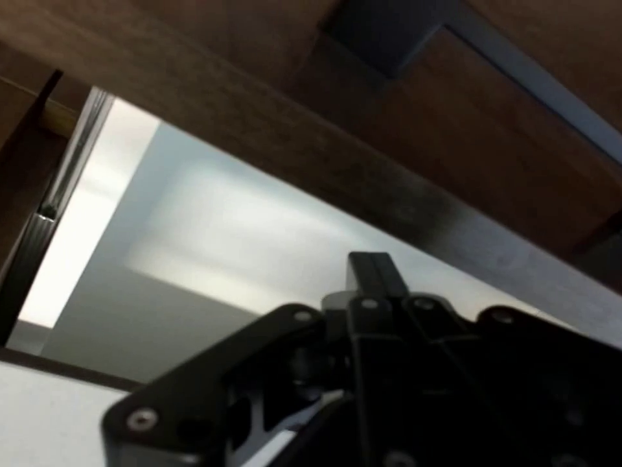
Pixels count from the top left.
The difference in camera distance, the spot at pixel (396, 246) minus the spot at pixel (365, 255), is 123 millimetres.
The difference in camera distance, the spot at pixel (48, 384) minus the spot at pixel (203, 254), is -122 millimetres.
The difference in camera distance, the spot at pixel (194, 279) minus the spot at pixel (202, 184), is 42 millimetres.
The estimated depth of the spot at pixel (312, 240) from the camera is 278 millimetres.
